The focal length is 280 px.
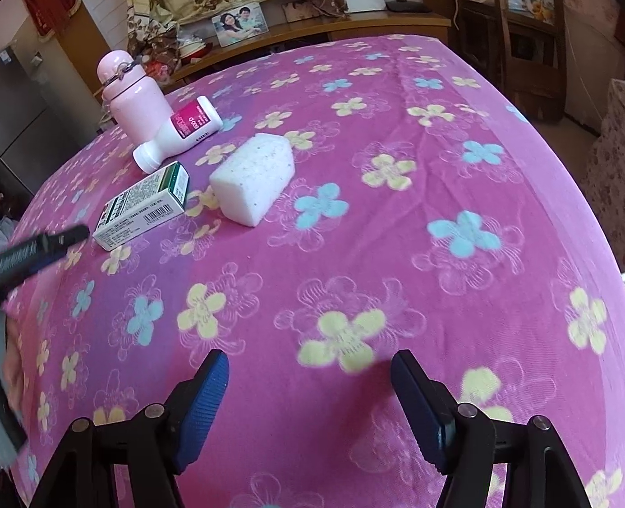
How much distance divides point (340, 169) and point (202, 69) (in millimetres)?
1334

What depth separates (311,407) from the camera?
0.114 meters

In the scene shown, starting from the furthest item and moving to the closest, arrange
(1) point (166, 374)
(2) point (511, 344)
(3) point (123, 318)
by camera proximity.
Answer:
1. (3) point (123, 318)
2. (1) point (166, 374)
3. (2) point (511, 344)

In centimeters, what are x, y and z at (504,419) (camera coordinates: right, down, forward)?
(8.8, 7.1, 8.7)

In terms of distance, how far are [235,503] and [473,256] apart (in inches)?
7.10

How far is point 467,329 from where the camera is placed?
0.116 metres

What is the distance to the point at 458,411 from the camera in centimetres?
6.6

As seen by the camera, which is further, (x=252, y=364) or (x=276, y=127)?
(x=276, y=127)

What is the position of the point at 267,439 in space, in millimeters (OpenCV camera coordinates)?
(-21, 86, 108)

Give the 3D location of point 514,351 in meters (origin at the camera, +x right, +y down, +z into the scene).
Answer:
(0.099, 0.044, 0.103)

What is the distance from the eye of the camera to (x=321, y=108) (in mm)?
268

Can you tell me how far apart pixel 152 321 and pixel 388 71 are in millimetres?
387

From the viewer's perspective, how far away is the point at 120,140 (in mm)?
467

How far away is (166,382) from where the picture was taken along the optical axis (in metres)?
0.136

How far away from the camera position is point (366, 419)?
0.105 metres

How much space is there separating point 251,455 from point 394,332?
0.303 ft

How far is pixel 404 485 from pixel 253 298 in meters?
0.126

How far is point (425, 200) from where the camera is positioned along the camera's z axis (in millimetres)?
166

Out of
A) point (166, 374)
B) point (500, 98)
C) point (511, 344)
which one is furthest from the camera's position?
point (500, 98)

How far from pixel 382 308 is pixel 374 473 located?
80 millimetres

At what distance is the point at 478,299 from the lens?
0.123m

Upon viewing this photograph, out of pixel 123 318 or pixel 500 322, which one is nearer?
pixel 500 322
